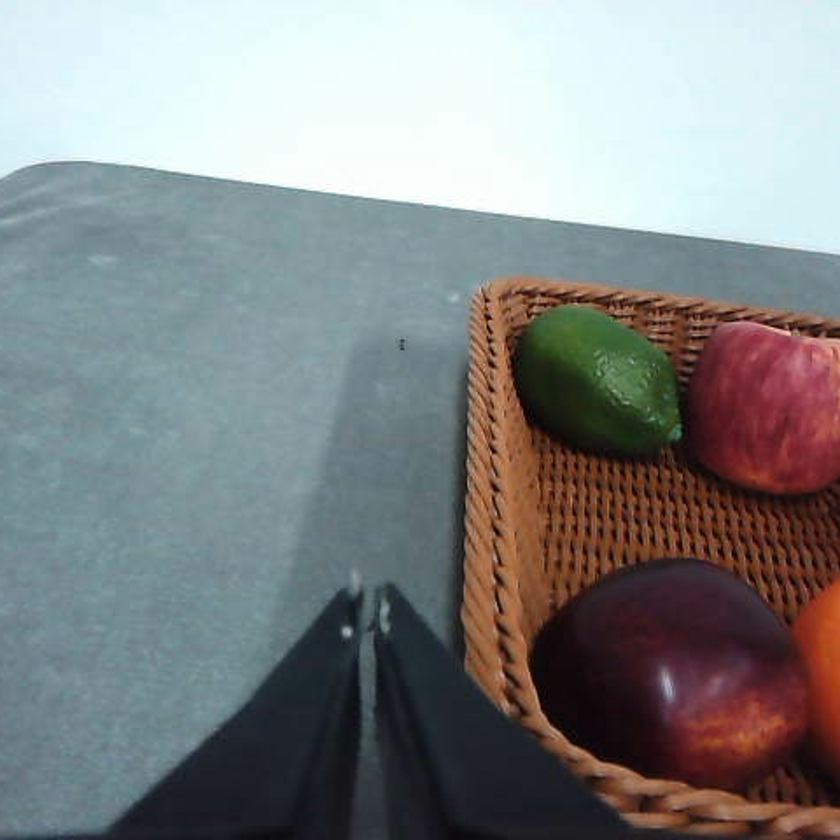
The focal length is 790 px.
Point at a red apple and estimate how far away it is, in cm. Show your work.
Pixel: (779, 401)
Opposite edges: (762, 491), (792, 334)
Apparent size = √((792 − 762)² + (491 − 334)²) = 160 px
Actual size ≈ 6.5 cm
Distance from the camera = focal length × actual size ÷ apparent size = 790 × 6.5 ÷ 160 = 32.1 cm
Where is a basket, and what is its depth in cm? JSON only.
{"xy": [557, 515], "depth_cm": 32.6}
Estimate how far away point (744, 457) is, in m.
0.329
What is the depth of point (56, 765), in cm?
22.6
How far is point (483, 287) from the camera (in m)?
0.391
